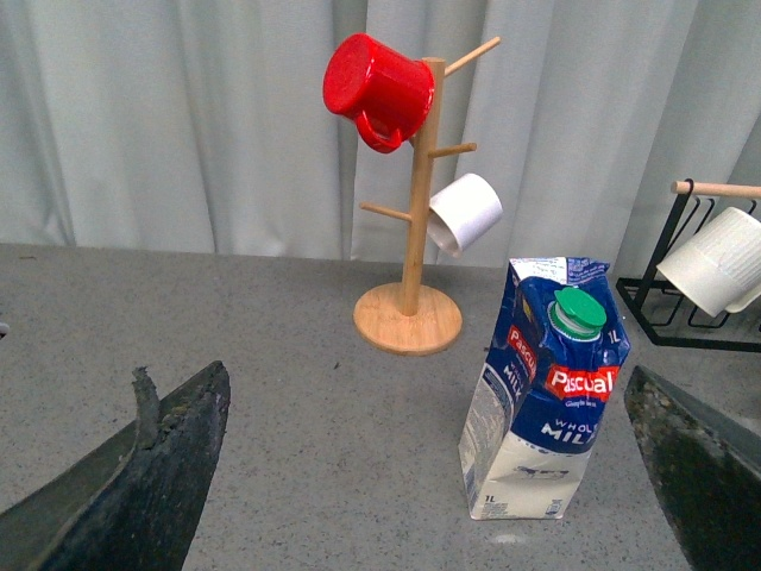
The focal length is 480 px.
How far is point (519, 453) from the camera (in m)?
0.314
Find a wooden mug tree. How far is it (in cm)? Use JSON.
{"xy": [410, 213], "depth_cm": 49.5}
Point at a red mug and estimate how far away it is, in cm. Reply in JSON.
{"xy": [379, 89], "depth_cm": 37.4}
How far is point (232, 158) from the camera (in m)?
0.623
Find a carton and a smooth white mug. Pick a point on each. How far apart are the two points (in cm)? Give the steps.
Carton: pixel (546, 394), depth ≈ 28.1 cm
Smooth white mug: pixel (466, 213), depth ≈ 49.4 cm
Difference in the image plane ≈ 14.3 cm
Depth difference = 49.4 - 28.1 = 21.3 cm
Straight-line distance = sqrt(difference in the image plane^2 + depth difference^2) = sqrt(14.3^2 + 21.3^2) = 25.7 cm
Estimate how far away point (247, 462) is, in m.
0.404
